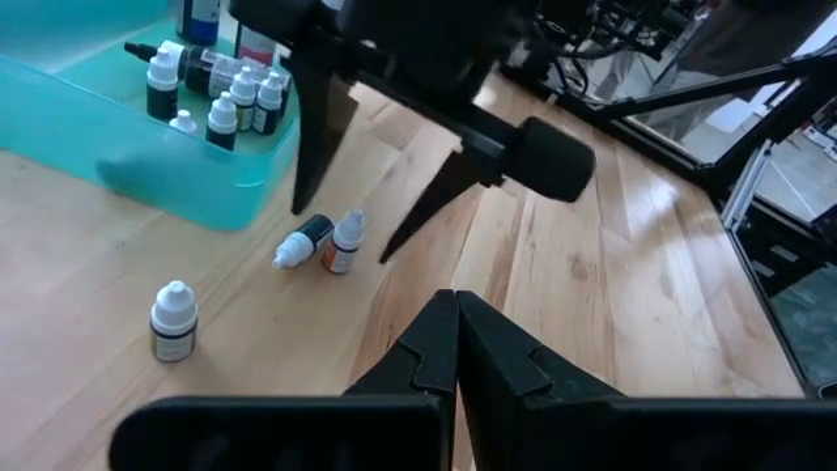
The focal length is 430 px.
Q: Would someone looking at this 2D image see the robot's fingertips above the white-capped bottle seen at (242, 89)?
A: No
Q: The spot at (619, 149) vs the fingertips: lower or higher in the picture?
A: Higher
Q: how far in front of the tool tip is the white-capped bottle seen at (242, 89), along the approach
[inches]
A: About 9.4 in
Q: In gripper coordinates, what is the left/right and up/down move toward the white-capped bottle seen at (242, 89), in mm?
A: 145 mm to the left; 54 mm up
